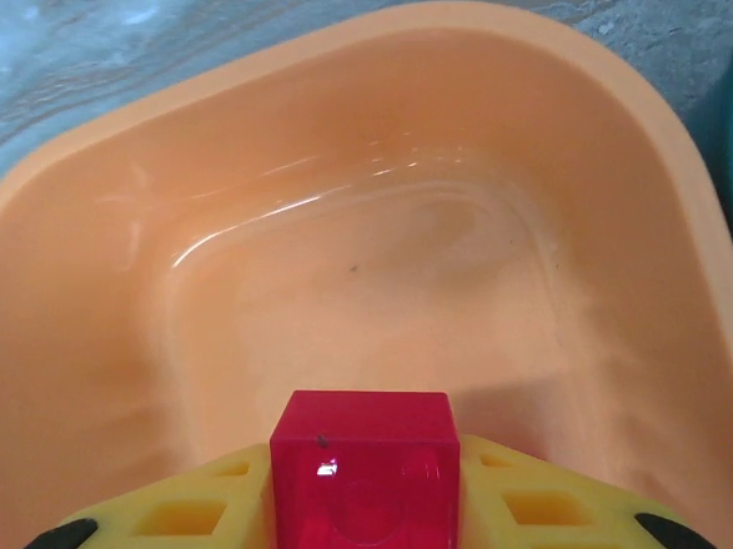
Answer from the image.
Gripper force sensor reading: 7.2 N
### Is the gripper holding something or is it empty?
The gripper is holding a red block between its fingers.

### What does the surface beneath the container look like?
The surface is greyish-blue with a streaked, mottled pattern.

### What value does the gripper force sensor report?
7.2 N

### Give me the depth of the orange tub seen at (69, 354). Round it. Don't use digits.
Five inches.

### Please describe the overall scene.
The view looks down into an orange plastic tub resting on a greyish, streaked surface. In the foreground, two yellow gripper fingers hold a glossy red block above the tub.

